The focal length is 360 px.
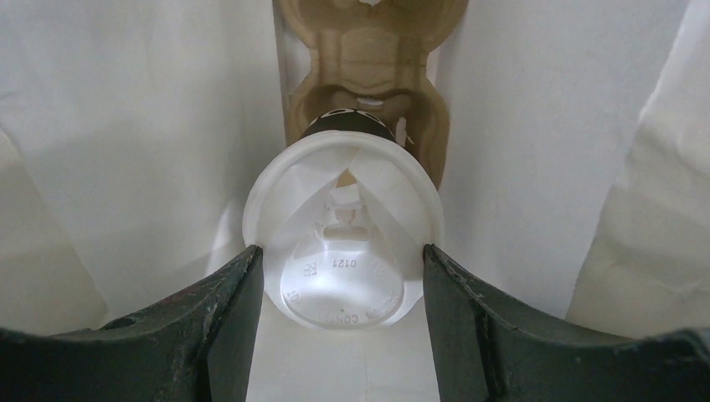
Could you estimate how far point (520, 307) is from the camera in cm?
8.6

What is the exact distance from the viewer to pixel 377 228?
144 millimetres

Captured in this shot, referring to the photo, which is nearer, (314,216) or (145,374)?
(145,374)

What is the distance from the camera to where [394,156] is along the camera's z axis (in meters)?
0.132

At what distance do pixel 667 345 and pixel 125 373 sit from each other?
0.070 m

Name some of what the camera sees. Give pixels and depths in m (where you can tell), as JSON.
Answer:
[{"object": "moulded-pulp cup carrier", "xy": [368, 50]}, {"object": "takeout coffee", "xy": [339, 209], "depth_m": 0.142}]

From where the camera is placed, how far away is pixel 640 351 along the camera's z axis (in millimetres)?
41

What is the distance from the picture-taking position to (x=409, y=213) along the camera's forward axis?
0.454 feet

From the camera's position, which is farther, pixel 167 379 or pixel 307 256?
pixel 307 256

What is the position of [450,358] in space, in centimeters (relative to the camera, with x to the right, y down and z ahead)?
(2.8, 4.6, 10.6)

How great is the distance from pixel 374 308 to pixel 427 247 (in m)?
0.035

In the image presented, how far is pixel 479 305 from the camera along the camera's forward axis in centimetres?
8.6

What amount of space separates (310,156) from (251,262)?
43mm

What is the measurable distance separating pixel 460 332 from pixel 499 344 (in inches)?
1.04

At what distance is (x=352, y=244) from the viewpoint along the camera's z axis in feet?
0.476

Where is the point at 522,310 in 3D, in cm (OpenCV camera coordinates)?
(3.9, 2.5, 8.4)

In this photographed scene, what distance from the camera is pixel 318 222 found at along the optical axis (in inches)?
5.64

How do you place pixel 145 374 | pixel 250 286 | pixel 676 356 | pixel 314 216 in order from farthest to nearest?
pixel 314 216 → pixel 250 286 → pixel 145 374 → pixel 676 356
